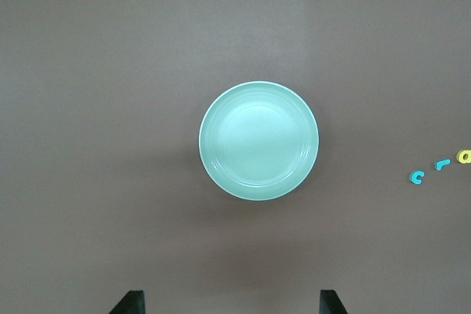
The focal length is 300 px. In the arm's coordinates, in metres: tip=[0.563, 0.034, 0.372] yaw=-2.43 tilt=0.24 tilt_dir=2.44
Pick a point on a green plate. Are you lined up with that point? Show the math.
Green plate: at (257, 141)
Spot straight below the gripper: (236, 150)
Offset right in the image ~ 0.036 m
Offset up in the image ~ 0.014 m
Image right, in the arm's axes = (cos(yaw), sin(yaw)) = (cos(-2.43), sin(-2.43)) = (-0.757, -0.653)
Image up, in the arm's axes = (-sin(yaw), cos(yaw)) = (0.653, -0.757)
Move = offset right * image right + offset up * image up = 0.036 * (-0.757, -0.653) + 0.014 * (0.653, -0.757) = (-0.018, -0.034) m
New position = tip + move = (0.563, 0.034) + (-0.018, -0.034) = (0.545, 0.000) m
Length of the move = sqrt((-0.018)**2 + (-0.034)**2) = 0.038 m
Lined up (within 0.02 m)? 0.038 >= 0.02, so no
